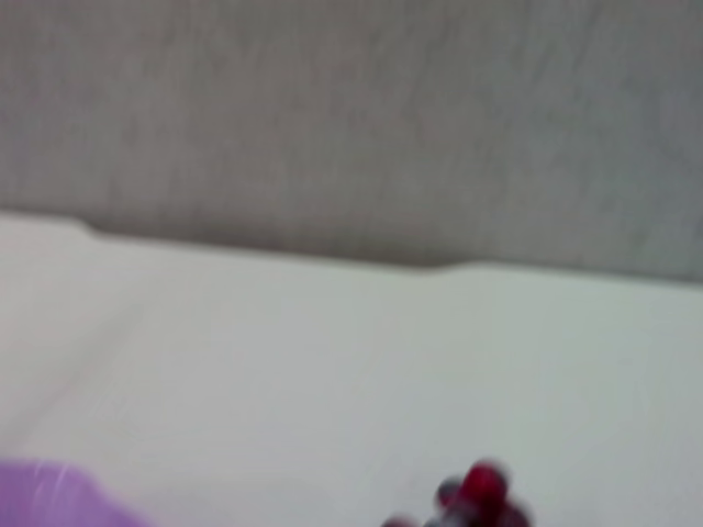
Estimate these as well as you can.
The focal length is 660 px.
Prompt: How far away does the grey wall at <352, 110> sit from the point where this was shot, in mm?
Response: around 531mm

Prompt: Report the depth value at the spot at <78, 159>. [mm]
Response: around 640mm

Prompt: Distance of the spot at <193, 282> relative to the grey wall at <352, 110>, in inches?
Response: around 7.6in

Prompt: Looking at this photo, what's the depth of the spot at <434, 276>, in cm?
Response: around 55.4cm

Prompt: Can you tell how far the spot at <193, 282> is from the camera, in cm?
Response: around 56.0cm

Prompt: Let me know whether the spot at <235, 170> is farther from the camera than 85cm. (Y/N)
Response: N

